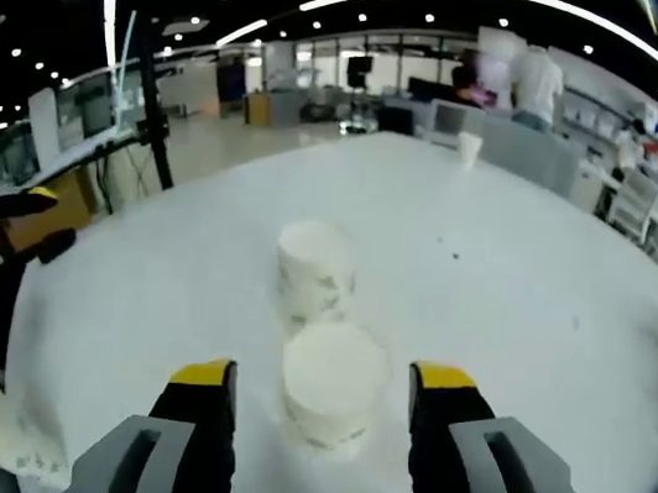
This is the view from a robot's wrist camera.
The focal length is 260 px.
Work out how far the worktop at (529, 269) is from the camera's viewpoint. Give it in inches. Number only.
11.4

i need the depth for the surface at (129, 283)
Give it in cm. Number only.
25.1

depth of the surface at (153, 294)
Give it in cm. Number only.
24.1

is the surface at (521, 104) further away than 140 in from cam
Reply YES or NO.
NO

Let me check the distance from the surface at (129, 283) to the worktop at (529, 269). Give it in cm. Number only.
52.8

